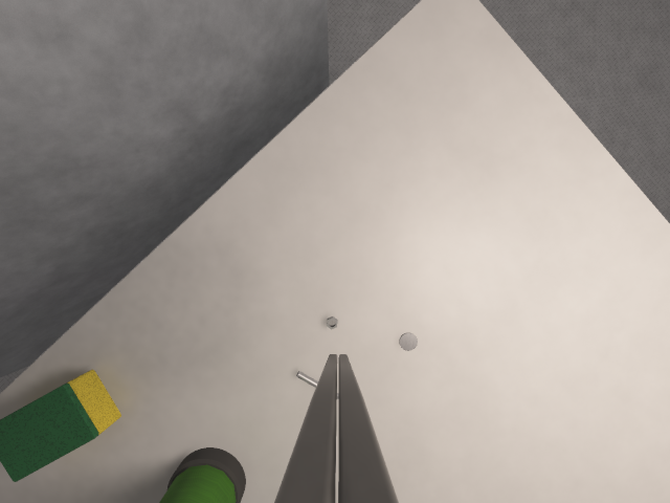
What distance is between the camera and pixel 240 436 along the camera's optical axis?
330 millimetres

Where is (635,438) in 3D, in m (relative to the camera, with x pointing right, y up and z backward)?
(0.387, -0.240, -0.334)

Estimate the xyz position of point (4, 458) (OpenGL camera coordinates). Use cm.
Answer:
(-36.9, -23.1, -29.0)

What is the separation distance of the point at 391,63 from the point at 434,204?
0.179 meters

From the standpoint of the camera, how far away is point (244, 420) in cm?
33.0

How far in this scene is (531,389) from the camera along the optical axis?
1.085ft

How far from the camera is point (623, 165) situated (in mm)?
1061

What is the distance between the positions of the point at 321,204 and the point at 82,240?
620 mm

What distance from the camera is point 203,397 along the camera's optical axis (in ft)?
1.076

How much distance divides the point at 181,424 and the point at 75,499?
6.59 inches

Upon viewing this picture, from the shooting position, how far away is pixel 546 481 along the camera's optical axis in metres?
0.336

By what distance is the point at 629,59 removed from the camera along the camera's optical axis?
3.428ft

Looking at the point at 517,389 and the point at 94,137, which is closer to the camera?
the point at 517,389

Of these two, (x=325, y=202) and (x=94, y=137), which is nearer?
(x=325, y=202)

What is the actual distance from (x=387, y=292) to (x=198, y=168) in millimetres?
628

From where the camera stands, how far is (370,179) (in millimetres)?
319

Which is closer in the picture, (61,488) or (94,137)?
(61,488)
